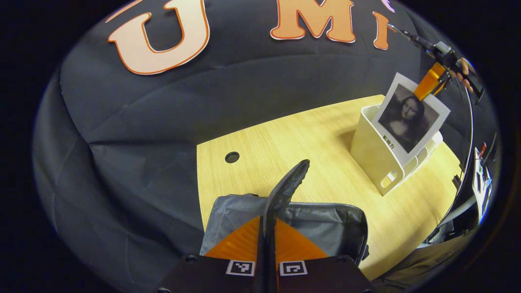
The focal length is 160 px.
The depth of the surface at (155,85) is three hundred eighty-three millimetres.
The actual distance between the surface at (391,198) and the surface at (162,63) is close to eight hundred seventy millimetres.
Seen from the camera, of the surface at (391,198) and the surface at (156,106) the further one is the surface at (156,106).
